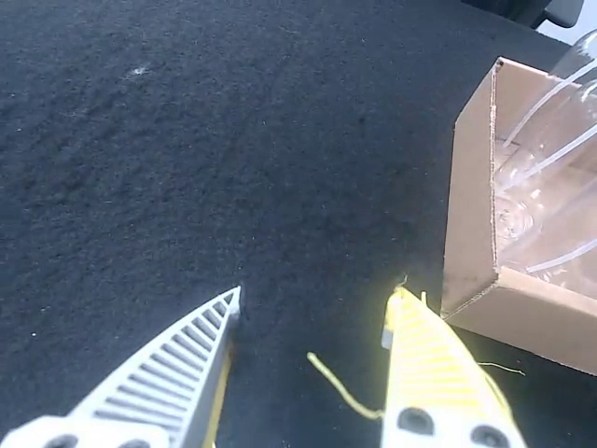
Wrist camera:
**How far is the spot at pixel (310,296) from me, looking through this camera?
1: 172 cm
2: 20 cm
3: 84 cm
4: 42 cm**
2: 20 cm

**please estimate depth for the box at pixel (471,196)
1: 10 cm
2: 21 cm**
2: 21 cm

**depth check: the spot at pixel (298,54) vs the spot at pixel (70,371), which is farther
1: the spot at pixel (298,54)
2: the spot at pixel (70,371)**
1: the spot at pixel (298,54)

